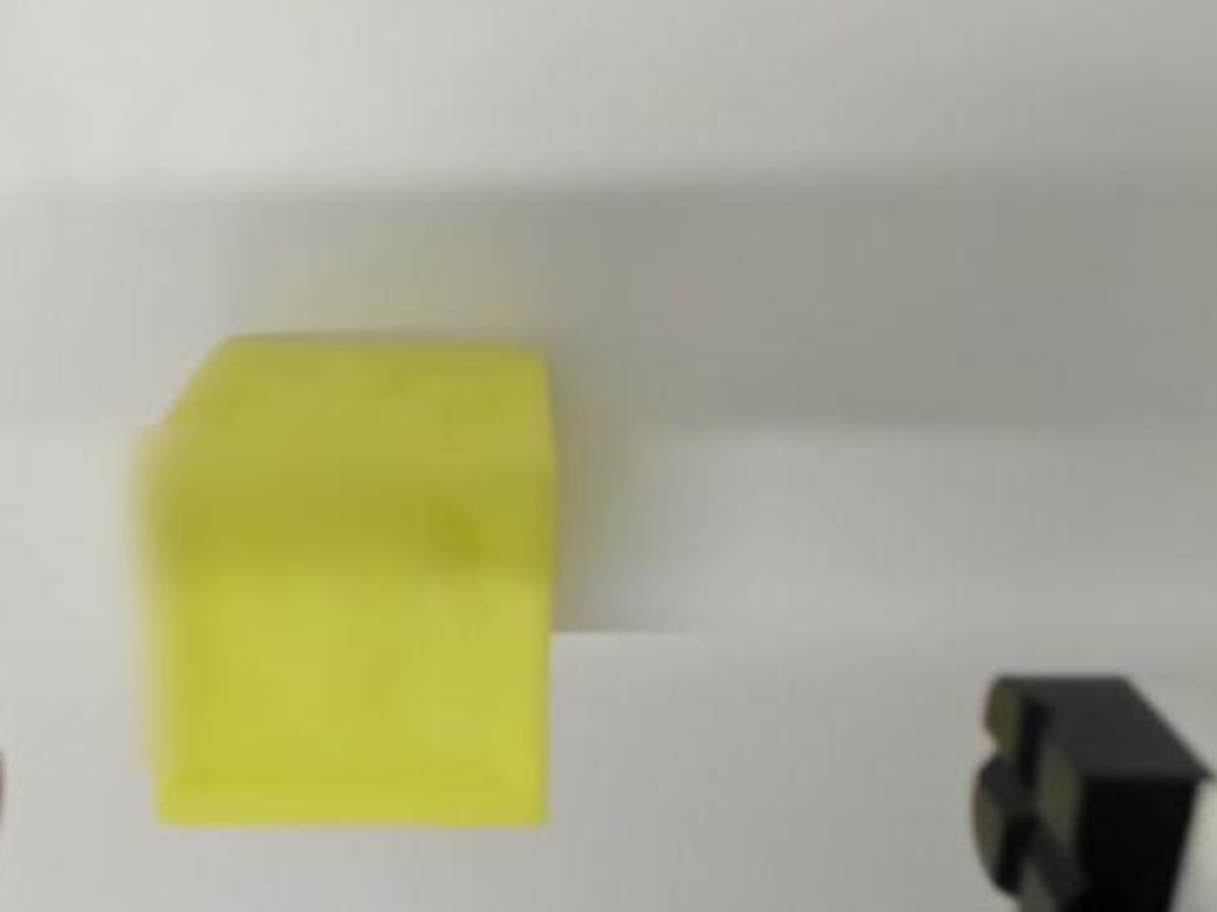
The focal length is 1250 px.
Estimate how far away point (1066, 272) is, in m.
0.20
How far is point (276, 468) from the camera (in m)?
0.17
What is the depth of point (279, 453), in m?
0.17
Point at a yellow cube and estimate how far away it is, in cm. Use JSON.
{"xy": [356, 490], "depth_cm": 16.5}
